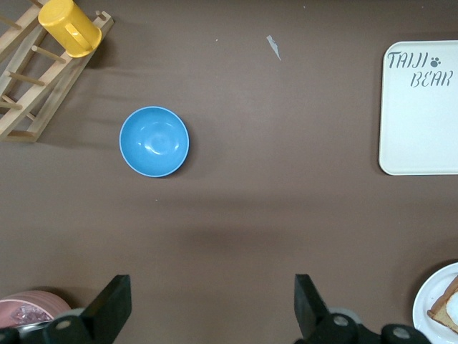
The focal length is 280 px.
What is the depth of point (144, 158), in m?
0.567
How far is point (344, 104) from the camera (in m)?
0.567
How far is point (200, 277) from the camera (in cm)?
61.3
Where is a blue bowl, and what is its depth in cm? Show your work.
Pixel: (153, 136)
Opposite edges: (154, 106), (154, 176)
Apparent size = 176 - 106 = 70 px
True size ~ 13.6 cm
Depth = focal length * true size / apparent size = 280 * 13.6 / 70 = 54.4 cm
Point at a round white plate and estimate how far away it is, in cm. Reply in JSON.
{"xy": [424, 301], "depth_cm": 59.1}
